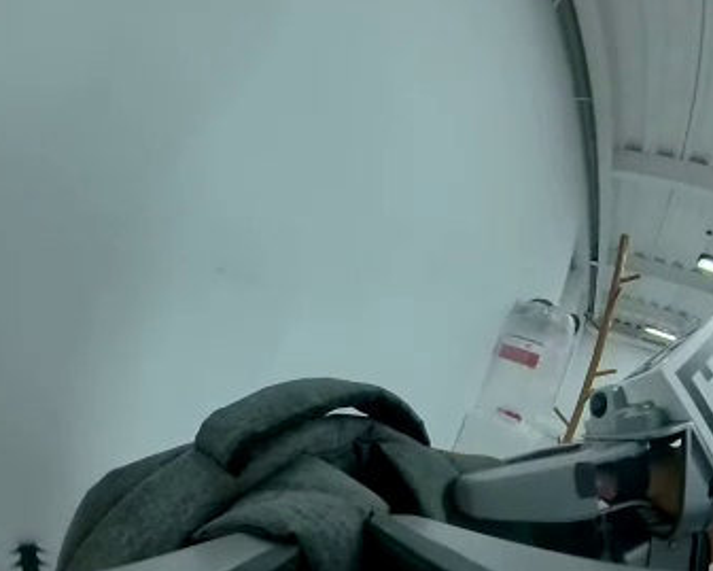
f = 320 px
(1) quick check: the surface at (550, 321) or the surface at (81, 485) closer to cam?
Solution: The surface at (81, 485)
(2) quick check: the surface at (580, 192) or the surface at (448, 139) closer to cam?
Solution: The surface at (448, 139)
(3) quick check: the surface at (338, 366) or the surface at (94, 179) closer to cam?
Solution: The surface at (94, 179)
(4) Can you tell how far the surface at (81, 334) is from the camera? Answer in m.
Solution: 0.27m
